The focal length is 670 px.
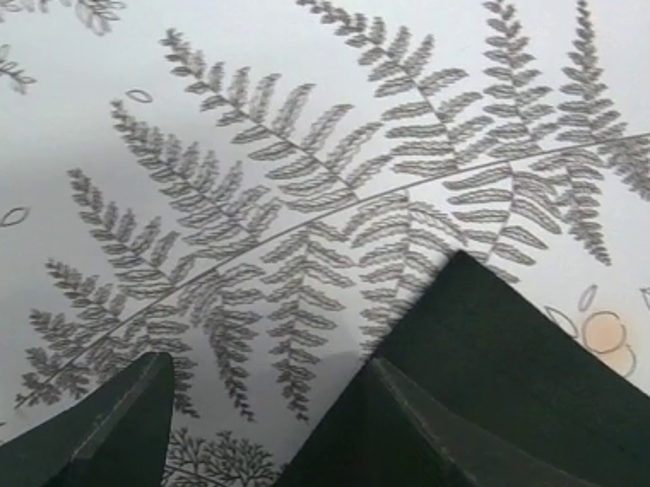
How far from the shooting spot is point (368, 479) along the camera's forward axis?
15.5 centimetres

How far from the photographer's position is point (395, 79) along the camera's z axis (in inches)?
6.20

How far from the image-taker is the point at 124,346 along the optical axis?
0.485 ft

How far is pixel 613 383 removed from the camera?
0.534ft

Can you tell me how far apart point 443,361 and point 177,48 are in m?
0.093

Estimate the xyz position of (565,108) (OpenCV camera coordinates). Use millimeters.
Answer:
(56, -31, 163)

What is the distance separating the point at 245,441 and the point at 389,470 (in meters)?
0.046

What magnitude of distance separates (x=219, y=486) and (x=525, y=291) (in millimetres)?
85

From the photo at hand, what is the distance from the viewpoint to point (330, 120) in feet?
0.509

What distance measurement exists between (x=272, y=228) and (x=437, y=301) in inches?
1.64

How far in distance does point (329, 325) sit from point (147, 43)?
2.97 inches

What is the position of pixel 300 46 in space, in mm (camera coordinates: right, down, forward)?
(-6, -44, 154)

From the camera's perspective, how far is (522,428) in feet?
0.522

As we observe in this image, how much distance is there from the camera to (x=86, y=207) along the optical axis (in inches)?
5.79

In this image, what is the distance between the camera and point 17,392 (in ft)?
0.473

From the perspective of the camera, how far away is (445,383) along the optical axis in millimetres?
157

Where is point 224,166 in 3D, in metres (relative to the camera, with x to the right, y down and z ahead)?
(-0.023, -0.017, 0.152)

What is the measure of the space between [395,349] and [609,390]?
53mm
